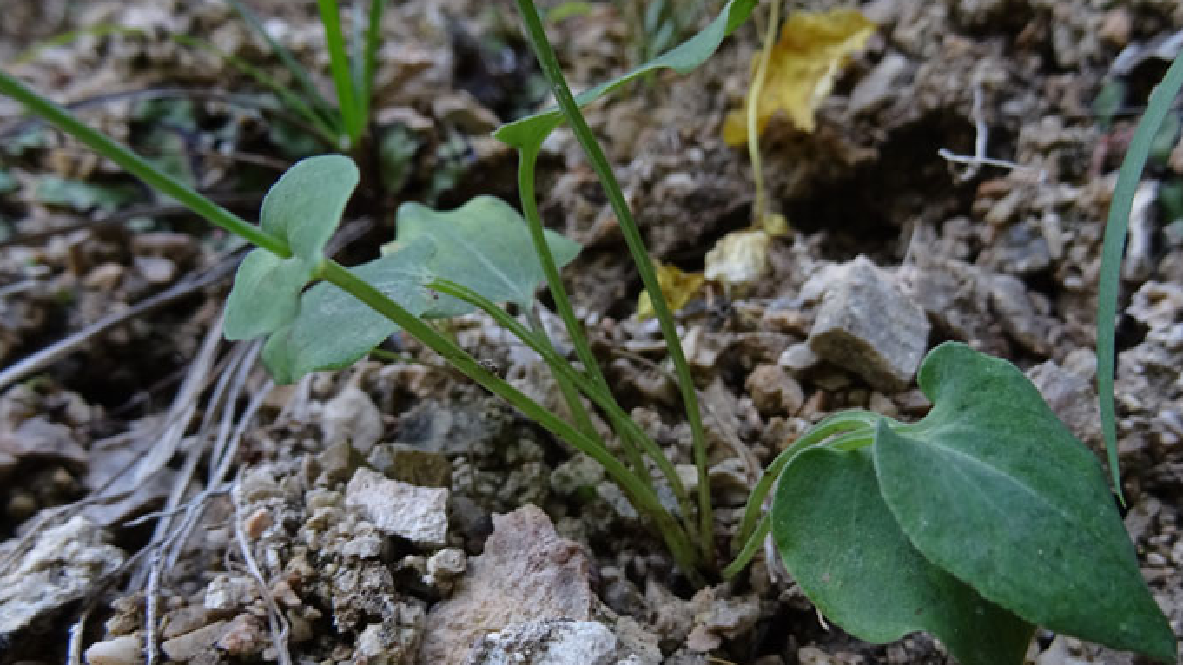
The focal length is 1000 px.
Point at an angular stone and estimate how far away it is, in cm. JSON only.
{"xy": [508, 589], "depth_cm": 10.3}
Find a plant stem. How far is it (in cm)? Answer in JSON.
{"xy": [577, 325], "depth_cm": 10.6}
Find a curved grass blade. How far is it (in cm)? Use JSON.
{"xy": [204, 46], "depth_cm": 17.0}
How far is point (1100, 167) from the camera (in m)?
0.139
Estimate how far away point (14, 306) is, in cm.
14.5
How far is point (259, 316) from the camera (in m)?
0.080
